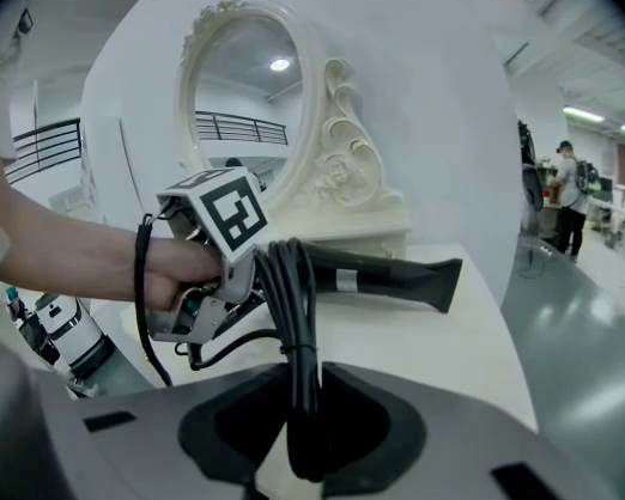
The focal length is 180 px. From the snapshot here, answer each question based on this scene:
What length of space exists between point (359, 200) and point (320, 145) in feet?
0.482

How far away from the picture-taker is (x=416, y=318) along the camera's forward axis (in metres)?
0.191

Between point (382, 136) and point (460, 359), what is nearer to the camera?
point (460, 359)

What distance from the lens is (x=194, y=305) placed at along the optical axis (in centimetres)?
14.3

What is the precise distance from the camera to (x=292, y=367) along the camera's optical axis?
93 millimetres

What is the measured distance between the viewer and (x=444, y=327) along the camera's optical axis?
6.51 inches

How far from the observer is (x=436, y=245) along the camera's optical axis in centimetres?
36.4

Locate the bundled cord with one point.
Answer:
[291,309]

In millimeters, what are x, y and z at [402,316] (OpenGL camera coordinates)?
(113, -80, -201)

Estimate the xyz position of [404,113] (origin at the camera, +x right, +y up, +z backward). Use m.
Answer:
(0.187, 0.287, -0.310)

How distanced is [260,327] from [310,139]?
0.381m

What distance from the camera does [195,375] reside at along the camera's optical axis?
176 millimetres

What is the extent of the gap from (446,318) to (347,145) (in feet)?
1.157

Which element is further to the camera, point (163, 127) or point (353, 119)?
point (163, 127)

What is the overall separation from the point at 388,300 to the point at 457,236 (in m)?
0.268

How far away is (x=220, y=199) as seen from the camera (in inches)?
5.30

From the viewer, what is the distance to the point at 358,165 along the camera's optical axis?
1.155ft

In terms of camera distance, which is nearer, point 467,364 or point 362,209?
point 467,364
